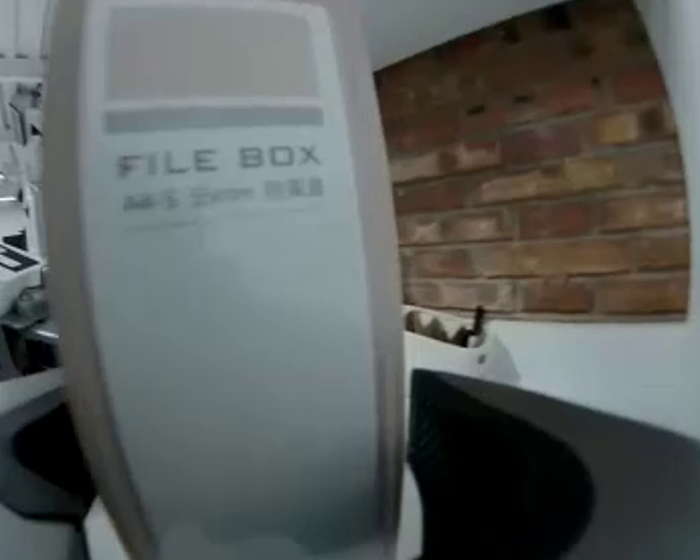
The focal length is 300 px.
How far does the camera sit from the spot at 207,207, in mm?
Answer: ~61 mm.
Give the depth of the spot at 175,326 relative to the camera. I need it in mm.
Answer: ~60 mm.
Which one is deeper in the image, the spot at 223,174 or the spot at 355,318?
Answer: The spot at 355,318.
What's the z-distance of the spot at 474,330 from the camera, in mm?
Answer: ~448 mm.
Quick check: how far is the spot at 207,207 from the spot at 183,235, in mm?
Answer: ~8 mm.
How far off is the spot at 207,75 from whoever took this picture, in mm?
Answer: ~57 mm.
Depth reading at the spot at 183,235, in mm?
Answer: ~59 mm.
